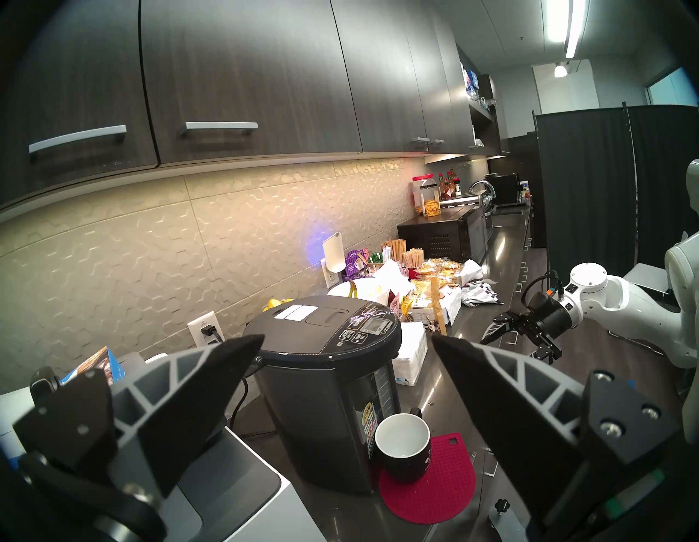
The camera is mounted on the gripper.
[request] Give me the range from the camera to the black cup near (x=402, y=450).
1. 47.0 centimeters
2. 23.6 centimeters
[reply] 1.
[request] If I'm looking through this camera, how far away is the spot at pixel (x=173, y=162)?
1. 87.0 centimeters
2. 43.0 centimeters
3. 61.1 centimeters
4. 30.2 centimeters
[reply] 4.
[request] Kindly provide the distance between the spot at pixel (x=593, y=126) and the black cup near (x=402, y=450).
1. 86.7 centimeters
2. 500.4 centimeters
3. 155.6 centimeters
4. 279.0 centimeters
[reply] 4.
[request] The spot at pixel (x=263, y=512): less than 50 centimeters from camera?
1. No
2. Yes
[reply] 2.
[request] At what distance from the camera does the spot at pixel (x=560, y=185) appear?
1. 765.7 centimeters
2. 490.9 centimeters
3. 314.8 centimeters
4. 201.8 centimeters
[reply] 4.
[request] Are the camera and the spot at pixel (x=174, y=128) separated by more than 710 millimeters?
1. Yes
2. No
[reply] 2.
